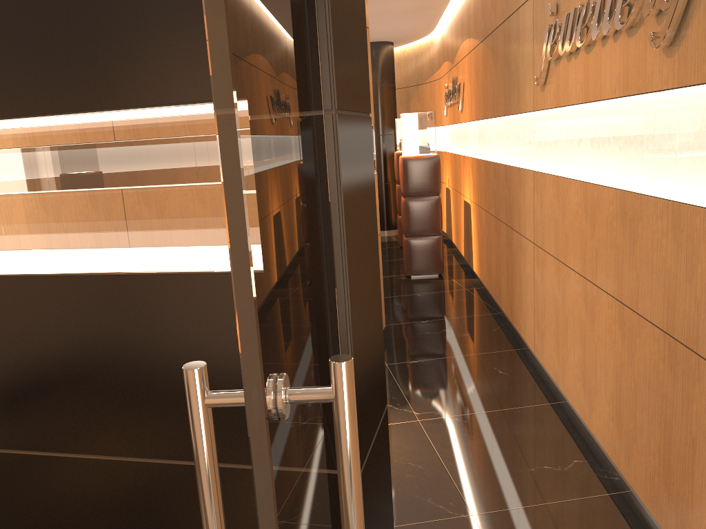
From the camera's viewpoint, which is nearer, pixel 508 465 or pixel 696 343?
pixel 696 343

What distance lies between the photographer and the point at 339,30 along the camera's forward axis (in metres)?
1.38

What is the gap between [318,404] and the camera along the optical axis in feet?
3.13

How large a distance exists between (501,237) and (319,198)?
181 inches

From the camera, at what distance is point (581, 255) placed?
131 inches

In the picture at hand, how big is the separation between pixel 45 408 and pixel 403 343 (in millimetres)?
3790

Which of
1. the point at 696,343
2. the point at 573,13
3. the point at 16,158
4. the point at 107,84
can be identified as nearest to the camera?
the point at 107,84

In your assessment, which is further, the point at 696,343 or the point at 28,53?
the point at 696,343

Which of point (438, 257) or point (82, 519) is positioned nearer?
point (82, 519)

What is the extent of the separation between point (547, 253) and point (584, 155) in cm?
96

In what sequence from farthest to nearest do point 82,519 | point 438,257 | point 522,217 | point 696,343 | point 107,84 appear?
1. point 438,257
2. point 522,217
3. point 696,343
4. point 82,519
5. point 107,84

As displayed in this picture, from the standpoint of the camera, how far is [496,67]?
17.6 feet

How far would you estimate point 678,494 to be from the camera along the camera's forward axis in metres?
2.35

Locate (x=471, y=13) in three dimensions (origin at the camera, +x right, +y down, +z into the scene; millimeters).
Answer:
(1262, -2667, 6490)

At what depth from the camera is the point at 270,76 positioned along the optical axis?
0.68 metres

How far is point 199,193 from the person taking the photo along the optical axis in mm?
1460

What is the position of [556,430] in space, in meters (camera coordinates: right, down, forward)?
(1.19, 0.97, 3.58)

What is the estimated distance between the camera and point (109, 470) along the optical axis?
1.69 metres

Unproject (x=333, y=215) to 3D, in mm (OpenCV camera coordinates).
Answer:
(-45, -112, 1392)

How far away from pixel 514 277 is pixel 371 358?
3.64 m

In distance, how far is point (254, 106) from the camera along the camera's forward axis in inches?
22.7

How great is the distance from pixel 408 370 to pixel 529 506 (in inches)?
72.0

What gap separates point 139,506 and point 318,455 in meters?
1.02
